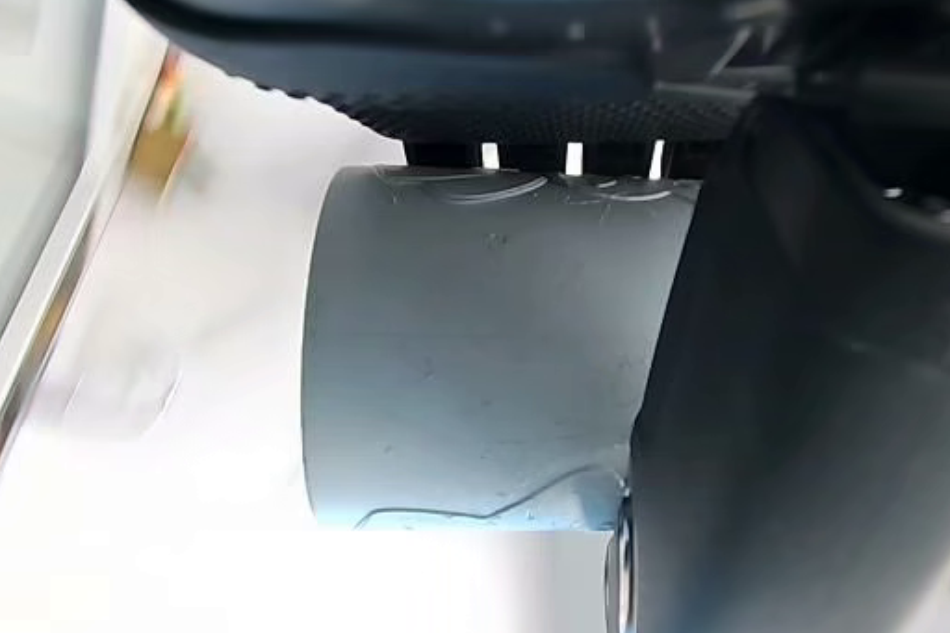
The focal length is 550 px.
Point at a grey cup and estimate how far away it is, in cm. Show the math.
Pixel: (472, 359)
Opposite edges: (487, 523), (505, 171)
Apparent size = sqrt((505 - 487)**2 + (523 - 171)**2) = 352 px
Actual size ~ 5.8 cm
Depth = focal length * actual size / apparent size = 550 * 5.8 / 352 = 9.1 cm
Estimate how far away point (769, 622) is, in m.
0.061
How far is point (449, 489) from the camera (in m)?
0.087
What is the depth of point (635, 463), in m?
0.075
